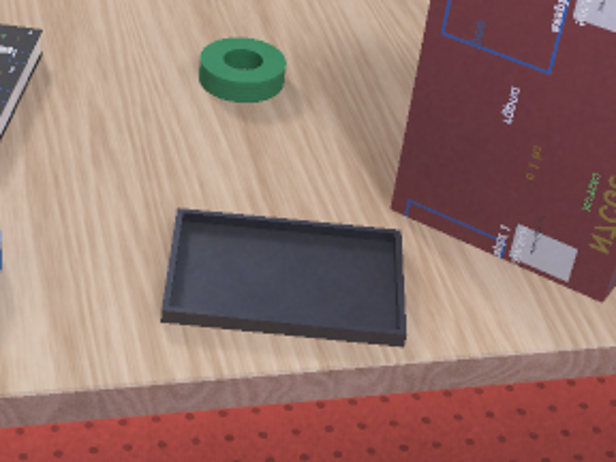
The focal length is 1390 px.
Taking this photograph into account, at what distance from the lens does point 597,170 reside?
0.907 meters

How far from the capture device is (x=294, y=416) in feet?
6.858

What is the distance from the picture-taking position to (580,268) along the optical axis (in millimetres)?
952

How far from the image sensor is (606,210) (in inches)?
36.18

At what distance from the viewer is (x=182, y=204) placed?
39.06 inches

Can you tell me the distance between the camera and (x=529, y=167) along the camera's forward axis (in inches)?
36.76

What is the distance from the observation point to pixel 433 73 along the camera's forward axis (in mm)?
937

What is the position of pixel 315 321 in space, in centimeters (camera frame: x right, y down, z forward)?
(0.5, 5.8, 89.3)

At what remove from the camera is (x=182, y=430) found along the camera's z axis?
2.038 m

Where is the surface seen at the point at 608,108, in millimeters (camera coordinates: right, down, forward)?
(184, -75, 882)

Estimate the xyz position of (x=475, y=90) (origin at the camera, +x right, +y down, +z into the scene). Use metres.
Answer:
(0.109, -0.091, 0.926)

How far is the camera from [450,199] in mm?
981
